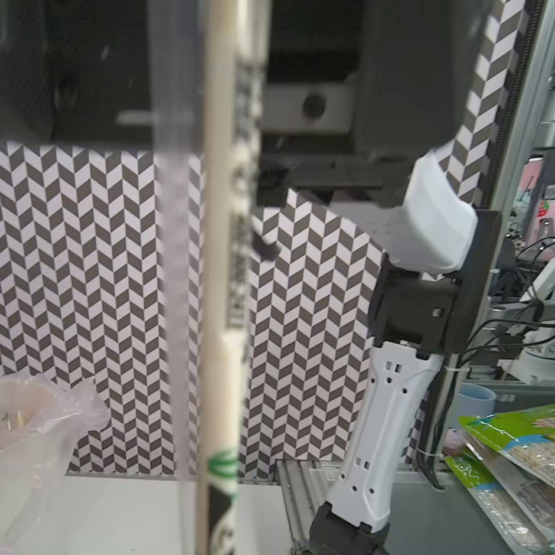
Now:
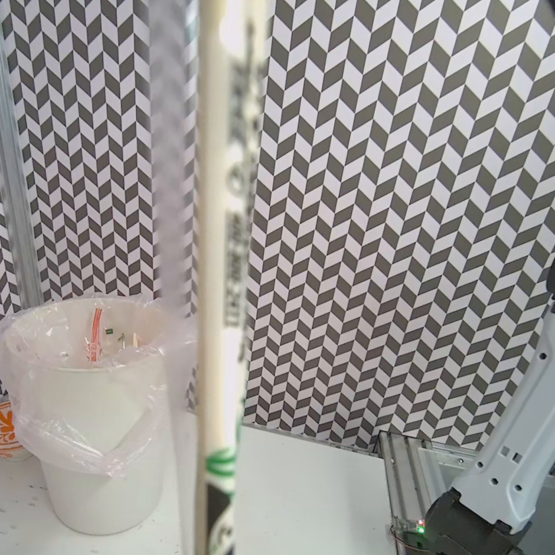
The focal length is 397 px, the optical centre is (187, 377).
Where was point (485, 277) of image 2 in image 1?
[332, 316]
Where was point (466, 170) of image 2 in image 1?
[296, 231]
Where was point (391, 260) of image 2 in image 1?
[253, 308]
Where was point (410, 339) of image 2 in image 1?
[284, 374]
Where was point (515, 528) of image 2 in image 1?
[375, 527]
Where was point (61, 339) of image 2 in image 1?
out of view
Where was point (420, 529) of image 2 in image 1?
[313, 547]
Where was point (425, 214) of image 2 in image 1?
[272, 268]
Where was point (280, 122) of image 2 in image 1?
[137, 200]
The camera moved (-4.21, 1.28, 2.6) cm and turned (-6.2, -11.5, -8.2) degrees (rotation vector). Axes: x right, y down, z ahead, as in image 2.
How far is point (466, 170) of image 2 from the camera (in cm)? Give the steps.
Match in image 1: (296, 231)
Lens distortion: small, but non-square pixels can throw off triangulation
Estimated depth ≈ 51.5 cm
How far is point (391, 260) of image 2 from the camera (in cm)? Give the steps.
Match in image 1: (253, 308)
Lens distortion: small, but non-square pixels can throw off triangulation
Estimated depth ≈ 58.3 cm
